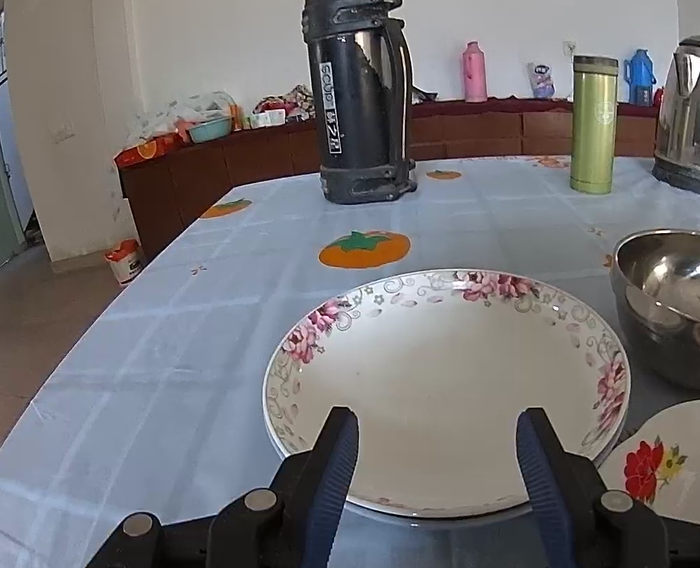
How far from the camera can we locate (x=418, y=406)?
0.213 m

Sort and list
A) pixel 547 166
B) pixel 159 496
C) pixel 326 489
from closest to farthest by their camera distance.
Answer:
pixel 326 489, pixel 159 496, pixel 547 166

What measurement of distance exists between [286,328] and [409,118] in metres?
0.340

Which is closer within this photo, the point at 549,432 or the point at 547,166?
the point at 549,432

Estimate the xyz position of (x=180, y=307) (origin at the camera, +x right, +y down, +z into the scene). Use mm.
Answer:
(-159, 19, 376)

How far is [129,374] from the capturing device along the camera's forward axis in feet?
0.962

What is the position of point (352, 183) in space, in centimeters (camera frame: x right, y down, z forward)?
(0.0, -12.9, 54.2)

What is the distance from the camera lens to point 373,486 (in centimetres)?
16.8

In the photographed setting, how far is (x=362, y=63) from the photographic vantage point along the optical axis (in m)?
0.474

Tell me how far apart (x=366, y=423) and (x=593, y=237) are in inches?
11.90

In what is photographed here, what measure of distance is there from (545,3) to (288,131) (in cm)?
167.3

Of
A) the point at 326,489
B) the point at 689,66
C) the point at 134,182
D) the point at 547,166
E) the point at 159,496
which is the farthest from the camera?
the point at 134,182

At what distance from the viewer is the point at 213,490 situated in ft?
0.621

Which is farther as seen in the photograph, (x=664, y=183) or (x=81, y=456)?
(x=664, y=183)

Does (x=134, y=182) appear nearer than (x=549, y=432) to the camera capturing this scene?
No

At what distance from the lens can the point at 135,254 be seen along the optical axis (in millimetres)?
2757

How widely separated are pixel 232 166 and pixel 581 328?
2.356 m

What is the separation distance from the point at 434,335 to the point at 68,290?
3.494 meters

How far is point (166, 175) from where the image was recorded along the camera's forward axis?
236.3 cm

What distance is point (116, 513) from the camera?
180 millimetres

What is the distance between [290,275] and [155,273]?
0.192 m

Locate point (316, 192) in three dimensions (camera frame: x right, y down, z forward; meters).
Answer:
(-0.053, -0.137, 0.639)

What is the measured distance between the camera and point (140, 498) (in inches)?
7.41
